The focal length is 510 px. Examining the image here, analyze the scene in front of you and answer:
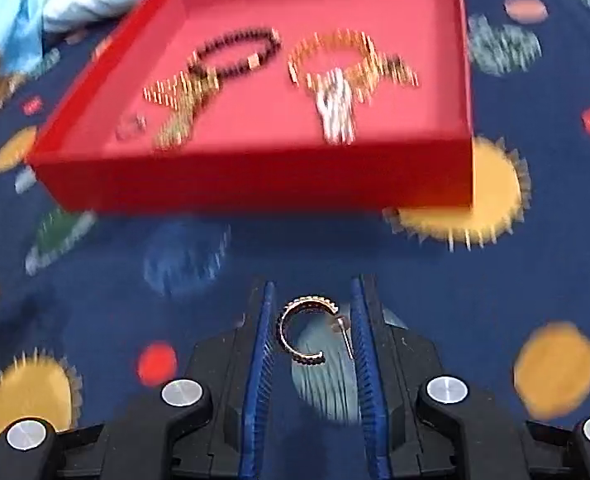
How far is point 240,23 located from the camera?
0.382 metres

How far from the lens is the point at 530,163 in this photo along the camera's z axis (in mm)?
228

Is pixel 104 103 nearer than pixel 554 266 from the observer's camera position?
No

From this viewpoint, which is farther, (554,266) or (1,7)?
(1,7)

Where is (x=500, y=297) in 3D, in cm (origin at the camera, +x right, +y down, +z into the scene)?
(8.2, 2.5, 19.5)

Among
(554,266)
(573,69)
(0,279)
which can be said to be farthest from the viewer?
(0,279)

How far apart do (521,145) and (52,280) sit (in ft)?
0.869

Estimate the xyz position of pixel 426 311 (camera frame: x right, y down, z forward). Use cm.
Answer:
(5.3, 3.0, 20.2)

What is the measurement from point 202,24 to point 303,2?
0.090 meters

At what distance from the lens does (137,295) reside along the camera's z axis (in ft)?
0.817

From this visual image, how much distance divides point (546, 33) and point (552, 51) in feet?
0.074

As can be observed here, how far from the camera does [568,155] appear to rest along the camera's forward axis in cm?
22.4

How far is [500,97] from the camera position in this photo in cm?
26.0

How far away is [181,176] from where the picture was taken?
24.1 cm

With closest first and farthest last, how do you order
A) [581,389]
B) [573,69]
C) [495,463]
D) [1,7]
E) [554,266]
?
[495,463] → [581,389] → [554,266] → [573,69] → [1,7]

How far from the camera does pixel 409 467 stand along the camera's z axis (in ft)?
0.231

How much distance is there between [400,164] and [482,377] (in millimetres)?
91

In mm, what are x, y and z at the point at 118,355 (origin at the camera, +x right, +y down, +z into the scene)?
(-84, 57, 231)

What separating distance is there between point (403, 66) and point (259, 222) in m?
0.133

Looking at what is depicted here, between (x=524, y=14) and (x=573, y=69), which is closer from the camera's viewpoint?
(x=573, y=69)

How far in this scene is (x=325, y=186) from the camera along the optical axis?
0.741 feet

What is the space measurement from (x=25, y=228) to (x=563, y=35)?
37.4 centimetres

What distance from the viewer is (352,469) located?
173 millimetres
